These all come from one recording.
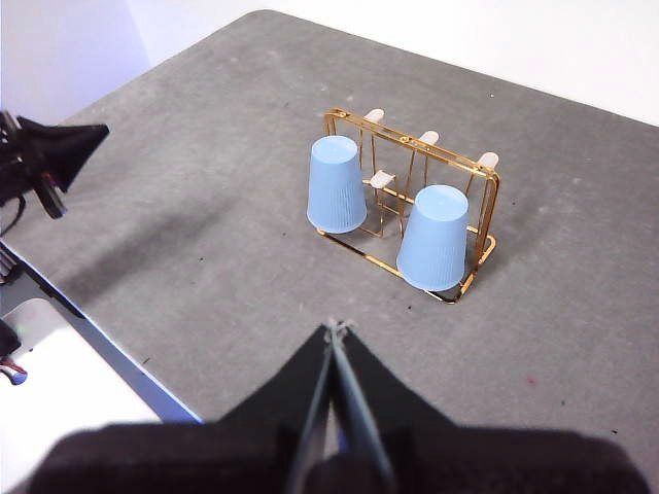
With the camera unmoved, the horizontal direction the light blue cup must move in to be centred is left.
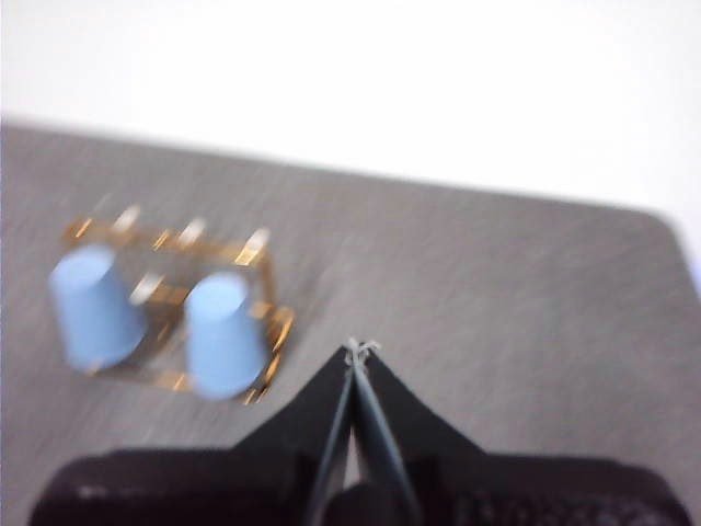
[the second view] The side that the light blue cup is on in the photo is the left.
